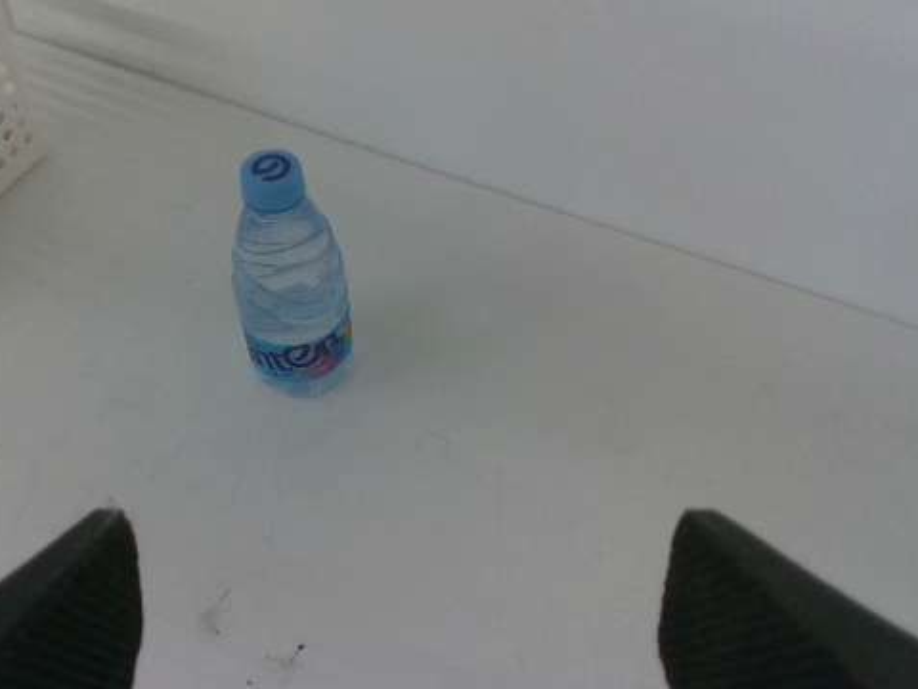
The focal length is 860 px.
**Question:** How far across, left or right, is the bottle located at [287, 268] from the jaws? Measure in cm. A rough figure will do. Reply in plain English.
**Answer:** The side offset from the fingertips to the bottle located at [287, 268] works out to 4 cm to the left.

**Question:** After going 20 cm forward, am I still short of the bottle located at [287, 268]?
**Answer:** yes

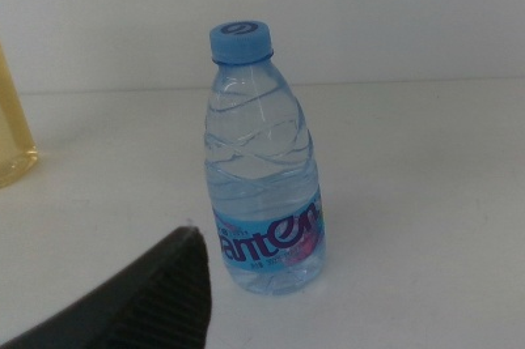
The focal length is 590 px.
**Question:** How far across, left or right, is the bottle located at [262, 183] from the jaws? Measure in cm. A rough figure will do. Reply in plain English.
**Answer:** The side offset from the fingertips to the bottle located at [262, 183] works out to 6 cm to the left.

**Question:** After going 30 cm forward, am I still short of the bottle located at [262, 183]?
**Answer:** no

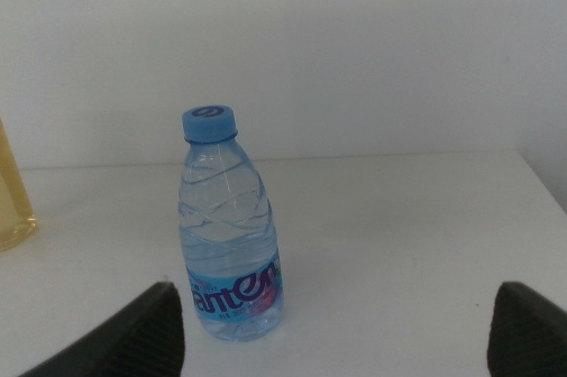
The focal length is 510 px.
**Question:** How far across, left or right, is the bottle located at [228, 237] from the jaws? Measure in cm. A rough figure will do. Reply in plain English.
**Answer:** The side offset from the fingertips to the bottle located at [228, 237] works out to 6 cm to the left.

**Question:** After going 45 cm forward, am I still short of the bottle located at [228, 237]?
**Answer:** no

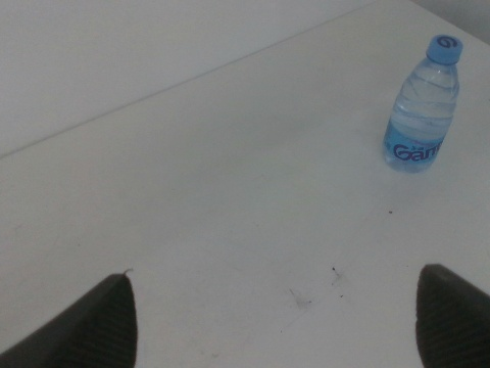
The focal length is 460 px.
**Question:** How far across, left or right, is the bottle located at [426, 101] from the jaws? Measure in cm. A rough figure will do. Reply in plain English.
**Answer:** The side offset from the fingertips to the bottle located at [426, 101] works out to 17 cm to the right.

**Question:** After going 20 cm forward, am I still short of the bottle located at [426, 101]?
**Answer:** yes

